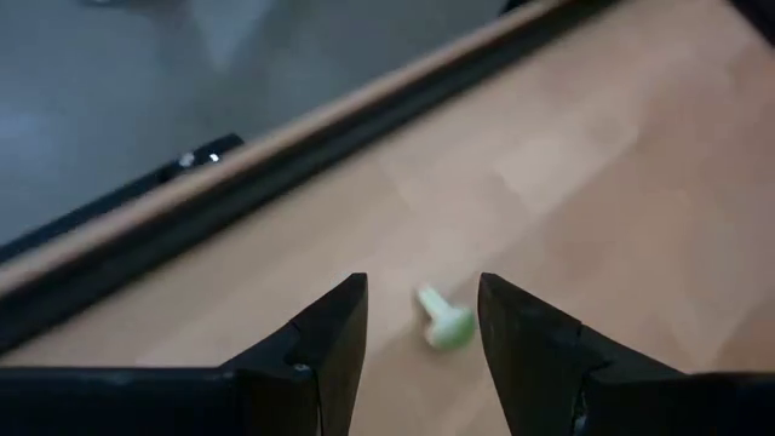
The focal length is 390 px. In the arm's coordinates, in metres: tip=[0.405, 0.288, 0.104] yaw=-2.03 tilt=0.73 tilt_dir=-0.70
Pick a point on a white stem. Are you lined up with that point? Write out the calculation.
White stem: pixel (434, 303)
Going straight down, the gripper lands at: (370, 326)
Offset right in the image ≈ 0.034 m
Offset up in the image ≈ 0.011 m
Image right, in the arm's axes = (cos(yaw), sin(yaw)) = (cos(-2.03), sin(-2.03)) = (-0.443, -0.896)
Image up, in the arm's axes = (-sin(yaw), cos(yaw)) = (0.896, -0.443)
Move = offset right · image right + offset up · image up = 0.034 · (-0.443, -0.896) + 0.011 · (0.896, -0.443) = (-0.005, -0.035) m
Target = tip + move = (0.405, 0.288) + (-0.005, -0.035) = (0.400, 0.253) m
Distance to move = √((-0.005)² + (-0.035)²) = 0.035 m
Lined up (within 0.02 m)? 0.035 ≥ 0.02, so no
